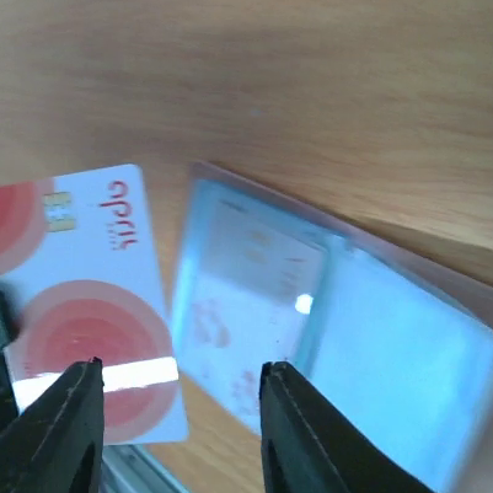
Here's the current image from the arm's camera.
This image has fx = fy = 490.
How far forward must the end effector still travel before its fingertips come level with the card near (68,244)?
[a] 5 centimeters
[b] 3 centimeters
[c] 9 centimeters
[a]
You're looking through the wrist camera. How would you move to aim straight at the card near (68,244)?
[a] 3 centimeters to the left / 0 centimeters up
[b] 3 centimeters to the right / 0 centimeters up
[a]
